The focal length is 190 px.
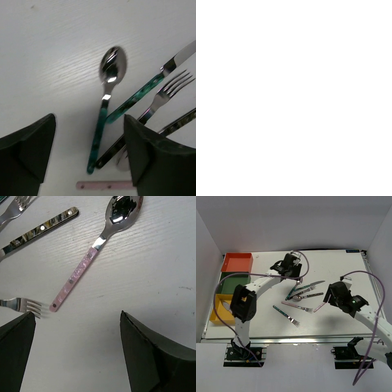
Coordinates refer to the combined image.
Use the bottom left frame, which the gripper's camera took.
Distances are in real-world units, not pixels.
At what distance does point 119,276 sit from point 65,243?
9.5 cm

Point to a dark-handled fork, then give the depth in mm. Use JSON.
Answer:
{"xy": [2, 216], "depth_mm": 293}

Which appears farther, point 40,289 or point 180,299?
point 40,289

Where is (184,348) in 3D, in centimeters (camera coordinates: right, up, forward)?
(3.6, -2.3, 8.4)

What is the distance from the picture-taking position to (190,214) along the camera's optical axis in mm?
258

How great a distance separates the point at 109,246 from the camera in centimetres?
27.8

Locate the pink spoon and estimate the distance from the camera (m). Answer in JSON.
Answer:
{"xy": [92, 254], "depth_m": 0.272}

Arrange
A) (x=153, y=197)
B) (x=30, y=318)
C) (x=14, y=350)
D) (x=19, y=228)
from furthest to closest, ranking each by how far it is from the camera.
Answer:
(x=19, y=228) > (x=153, y=197) > (x=30, y=318) > (x=14, y=350)

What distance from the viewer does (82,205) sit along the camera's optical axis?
0.278 metres

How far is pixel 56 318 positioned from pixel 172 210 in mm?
225

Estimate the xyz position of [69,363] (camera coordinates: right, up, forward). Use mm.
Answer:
(-47, -111, 307)

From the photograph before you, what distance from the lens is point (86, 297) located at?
29.1 cm

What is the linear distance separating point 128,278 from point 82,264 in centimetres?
7.0

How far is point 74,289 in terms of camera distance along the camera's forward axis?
11.53 inches

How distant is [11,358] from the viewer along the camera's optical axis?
0.328 ft

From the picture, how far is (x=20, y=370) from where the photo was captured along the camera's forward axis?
4.53 inches

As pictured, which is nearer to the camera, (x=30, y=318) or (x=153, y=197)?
(x=30, y=318)

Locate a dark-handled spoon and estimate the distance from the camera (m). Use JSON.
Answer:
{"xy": [26, 238], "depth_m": 0.285}

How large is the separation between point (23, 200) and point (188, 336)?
1.030 feet

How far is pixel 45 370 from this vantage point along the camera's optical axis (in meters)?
0.315
